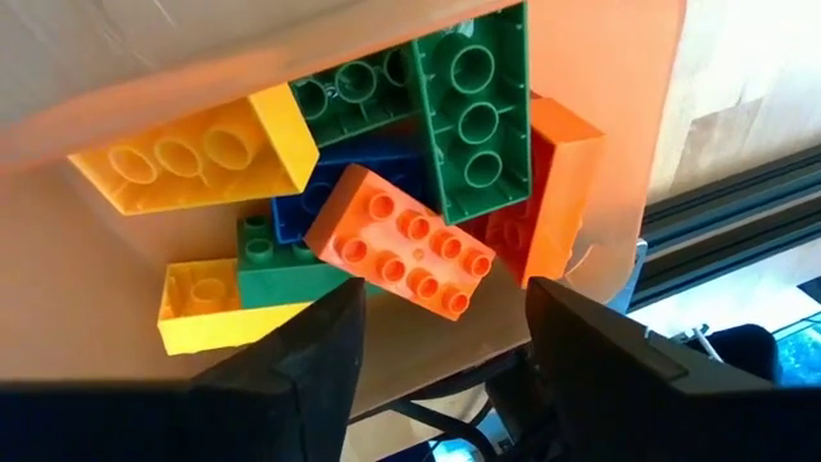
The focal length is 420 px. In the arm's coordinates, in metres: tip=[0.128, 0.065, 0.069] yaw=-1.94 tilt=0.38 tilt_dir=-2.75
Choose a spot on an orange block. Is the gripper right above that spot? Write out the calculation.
Orange block: at (377, 235)
Going straight down, the gripper lands at: (412, 224)
Error right in the picture ≈ -0.012 m
Error up in the picture ≈ -0.002 m
Picture right, in the arm's axes = (cos(yaw), sin(yaw)) = (cos(-1.94), sin(-1.94)) = (-0.361, -0.933)
Picture up, in the arm's axes = (-sin(yaw), cos(yaw)) = (0.933, -0.361)
Move = error right × picture right + error up × picture up = -0.012 × (-0.361, -0.933) + (-0.002) × (0.933, -0.361) = (0.002, 0.012) m
Goal = tip + move = (0.128, 0.065) + (0.002, 0.012) = (0.130, 0.077) m
Distance to move = √(0.002² + 0.012²) = 0.012 m
Lined up (within 0.02 m)? 0.012 < 0.02, so yes
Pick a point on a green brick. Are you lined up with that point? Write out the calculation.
Green brick: at (284, 276)
Going straight down, the gripper lands at: (412, 224)
Error right in the picture ≈ -0.045 m
Error up in the picture ≈ -0.020 m
Picture right, in the arm's axes = (cos(yaw), sin(yaw)) = (cos(-1.94), sin(-1.94)) = (-0.361, -0.933)
Picture up, in the arm's axes = (-sin(yaw), cos(yaw)) = (0.933, -0.361)
Move = error right × picture right + error up × picture up = -0.045 × (-0.361, -0.933) + (-0.020) × (0.933, -0.361) = (-0.002, 0.049) m
Goal = tip + move = (0.128, 0.065) + (-0.002, 0.049) = (0.126, 0.114) m
Distance to move = √((-0.002)² + 0.049²) = 0.049 m
Lined up (within 0.02 m)? 0.049 ≥ 0.02, so no
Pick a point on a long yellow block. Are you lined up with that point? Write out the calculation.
Long yellow block: at (203, 322)
Going straight down, the gripper lands at: (412, 224)
Error right in the picture ≈ -0.076 m
Error up in the picture ≈ -0.036 m
Picture right, in the arm's axes = (cos(yaw), sin(yaw)) = (cos(-1.94), sin(-1.94)) = (-0.361, -0.933)
Picture up, in the arm's axes = (-sin(yaw), cos(yaw)) = (0.933, -0.361)
Move = error right × picture right + error up × picture up = -0.076 × (-0.361, -0.933) + (-0.036) × (0.933, -0.361) = (-0.006, 0.084) m
Goal = tip + move = (0.128, 0.065) + (-0.006, 0.084) = (0.122, 0.149) m
Distance to move = √((-0.006)² + 0.084²) = 0.084 m
Lined up (within 0.02 m)? 0.084 ≥ 0.02, so no
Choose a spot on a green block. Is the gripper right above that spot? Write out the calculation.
Green block: at (466, 59)
Going straight down, the gripper lands at: (412, 224)
Error right in the picture ≈ 0.017 m
Error up in the picture ≈ 0.050 m
Picture right, in the arm's axes = (cos(yaw), sin(yaw)) = (cos(-1.94), sin(-1.94)) = (-0.361, -0.933)
Picture up, in the arm's axes = (-sin(yaw), cos(yaw)) = (0.933, -0.361)
Move = error right × picture right + error up × picture up = 0.017 × (-0.361, -0.933) + 0.050 × (0.933, -0.361) = (0.041, -0.034) m
Goal = tip + move = (0.128, 0.065) + (0.041, -0.034) = (0.169, 0.031) m
Distance to move = √(0.041² + (-0.034)²) = 0.053 m
Lined up (within 0.02 m)? 0.053 ≥ 0.02, so no
